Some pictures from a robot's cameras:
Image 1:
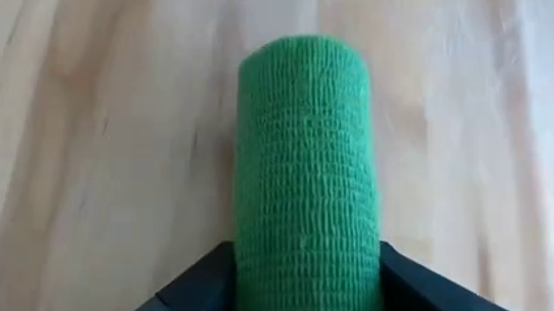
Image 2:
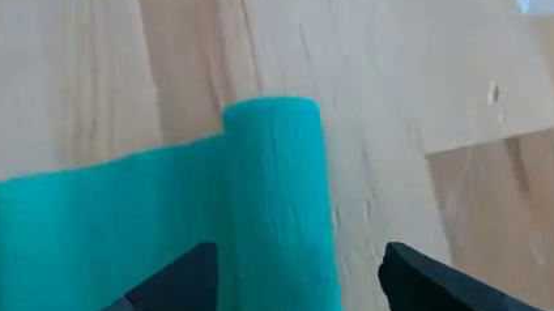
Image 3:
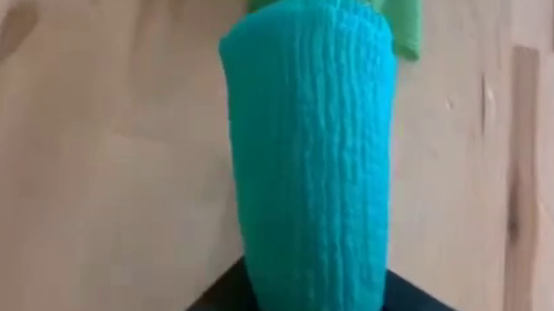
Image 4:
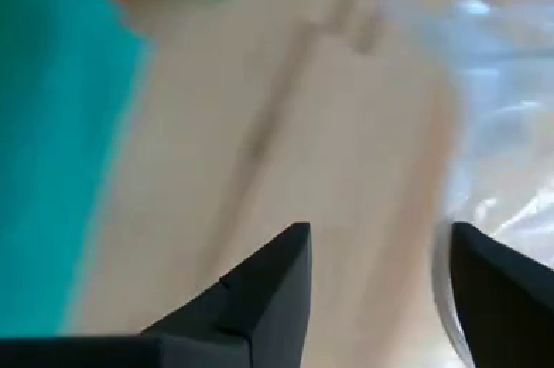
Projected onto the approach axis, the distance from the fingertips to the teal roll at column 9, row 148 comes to 2.2 cm.
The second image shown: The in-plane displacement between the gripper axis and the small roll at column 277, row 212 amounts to 0.7 cm to the left and 0.8 cm up.
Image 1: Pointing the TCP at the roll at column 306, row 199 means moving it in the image up.
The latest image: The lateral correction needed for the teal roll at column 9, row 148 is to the left.
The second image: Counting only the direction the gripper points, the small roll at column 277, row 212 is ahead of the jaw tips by 1.1 cm.
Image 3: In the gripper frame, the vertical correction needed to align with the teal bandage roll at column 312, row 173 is 3.4 cm up.
